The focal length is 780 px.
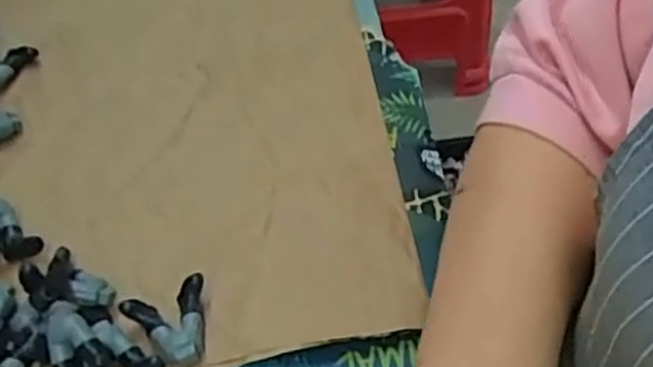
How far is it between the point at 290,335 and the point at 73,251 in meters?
0.124

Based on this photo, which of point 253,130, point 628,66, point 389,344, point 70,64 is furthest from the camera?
point 70,64

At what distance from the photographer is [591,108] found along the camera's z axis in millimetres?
321

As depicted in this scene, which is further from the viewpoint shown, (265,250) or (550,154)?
(265,250)

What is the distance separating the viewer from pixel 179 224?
16.68 inches

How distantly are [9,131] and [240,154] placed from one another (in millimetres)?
131

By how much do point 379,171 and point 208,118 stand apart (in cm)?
10.8

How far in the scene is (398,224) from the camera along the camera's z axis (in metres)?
0.416

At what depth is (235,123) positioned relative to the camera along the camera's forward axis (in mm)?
470

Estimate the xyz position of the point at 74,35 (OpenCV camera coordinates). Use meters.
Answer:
(-0.164, -0.097, 0.536)

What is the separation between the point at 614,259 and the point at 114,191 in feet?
0.949

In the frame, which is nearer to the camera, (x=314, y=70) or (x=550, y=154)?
(x=550, y=154)

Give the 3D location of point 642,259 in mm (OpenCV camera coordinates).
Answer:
(92, 22, 221)

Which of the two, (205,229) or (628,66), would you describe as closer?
(628,66)

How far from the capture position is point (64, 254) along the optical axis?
1.340ft

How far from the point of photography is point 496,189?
330 mm

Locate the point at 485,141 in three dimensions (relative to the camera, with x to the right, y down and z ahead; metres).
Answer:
(0.071, -0.019, 0.346)

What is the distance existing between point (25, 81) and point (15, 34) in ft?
0.163

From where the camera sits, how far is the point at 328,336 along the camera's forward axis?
36.8cm

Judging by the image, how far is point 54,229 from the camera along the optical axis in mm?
420

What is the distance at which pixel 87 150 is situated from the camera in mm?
460

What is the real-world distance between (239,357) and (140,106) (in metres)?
0.189

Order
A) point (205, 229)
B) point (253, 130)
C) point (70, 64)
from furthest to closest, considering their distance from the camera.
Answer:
point (70, 64)
point (253, 130)
point (205, 229)
